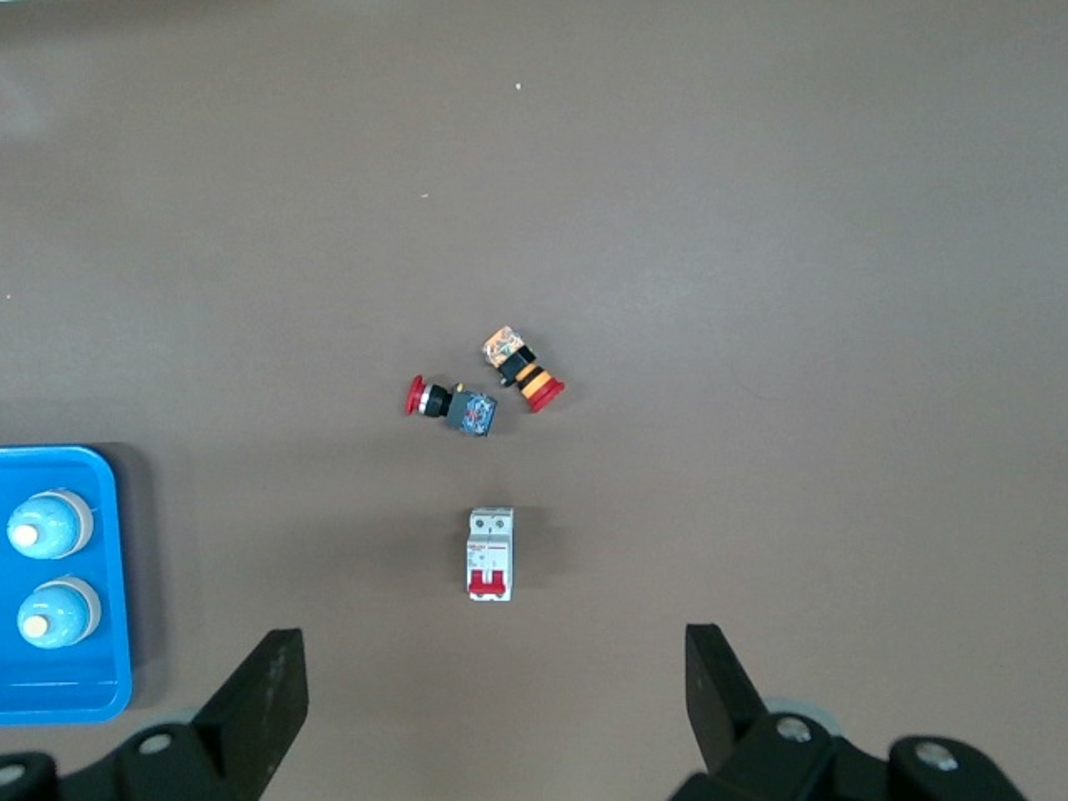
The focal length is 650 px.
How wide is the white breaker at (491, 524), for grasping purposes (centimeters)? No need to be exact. 4 centimeters, roughly.
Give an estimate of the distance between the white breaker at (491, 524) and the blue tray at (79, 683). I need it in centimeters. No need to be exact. Best guess: 44 centimeters.
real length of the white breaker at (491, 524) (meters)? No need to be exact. around 0.08 meters
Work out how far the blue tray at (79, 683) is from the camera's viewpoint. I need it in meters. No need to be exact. Estimated at 0.62 meters.
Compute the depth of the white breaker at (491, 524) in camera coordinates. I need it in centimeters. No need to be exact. I'd estimate 56 centimeters.
